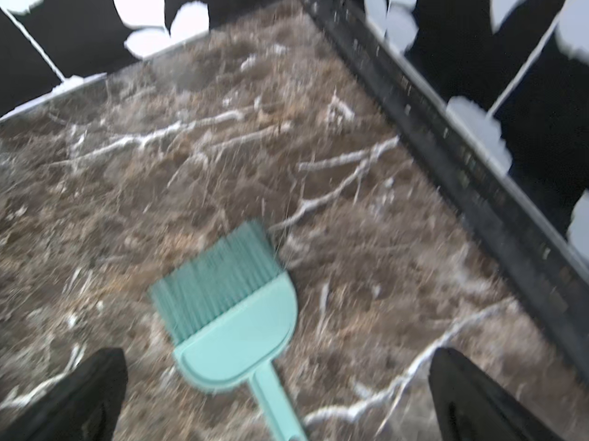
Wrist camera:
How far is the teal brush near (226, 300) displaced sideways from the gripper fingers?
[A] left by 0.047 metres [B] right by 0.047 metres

A

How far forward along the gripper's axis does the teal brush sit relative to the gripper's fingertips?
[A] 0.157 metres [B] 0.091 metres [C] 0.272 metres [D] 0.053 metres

A

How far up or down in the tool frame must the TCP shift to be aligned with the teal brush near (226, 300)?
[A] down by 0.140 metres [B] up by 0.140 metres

A

